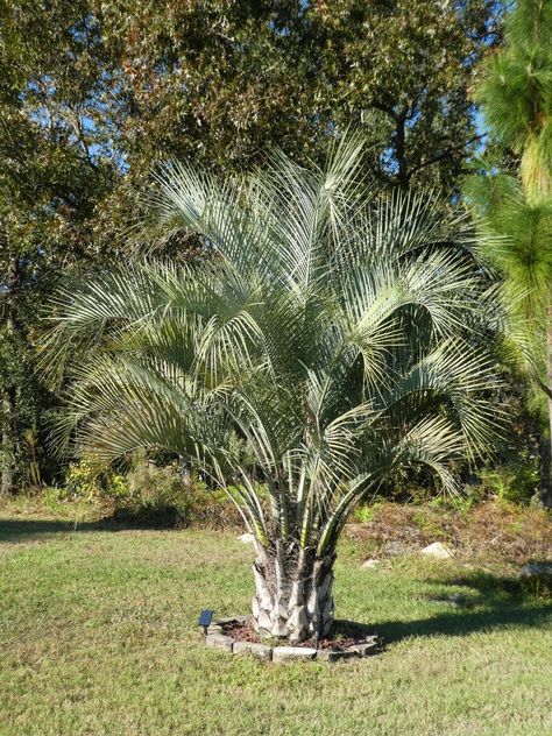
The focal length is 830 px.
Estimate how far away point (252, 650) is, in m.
6.053
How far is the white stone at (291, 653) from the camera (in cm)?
596.1
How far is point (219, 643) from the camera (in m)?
6.254
